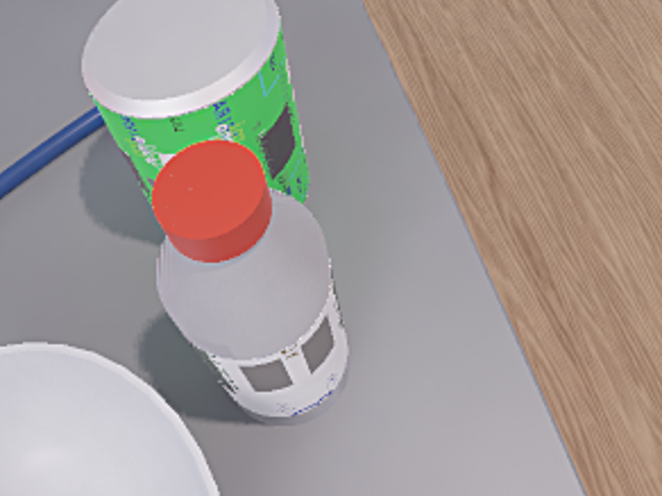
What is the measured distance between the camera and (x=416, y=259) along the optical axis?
32.9 cm

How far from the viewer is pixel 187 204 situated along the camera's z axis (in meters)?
0.188

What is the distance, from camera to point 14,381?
0.906ft

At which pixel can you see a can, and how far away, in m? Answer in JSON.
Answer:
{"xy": [196, 75], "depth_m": 0.246}

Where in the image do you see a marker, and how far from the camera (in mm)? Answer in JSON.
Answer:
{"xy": [26, 168], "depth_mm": 365}

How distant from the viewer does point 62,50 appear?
16.37 inches

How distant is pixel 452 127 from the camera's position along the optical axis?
134.5 centimetres

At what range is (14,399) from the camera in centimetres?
28.1

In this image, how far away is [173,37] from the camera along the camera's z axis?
0.842 feet

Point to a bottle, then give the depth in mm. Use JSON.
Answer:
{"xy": [250, 284], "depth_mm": 204}
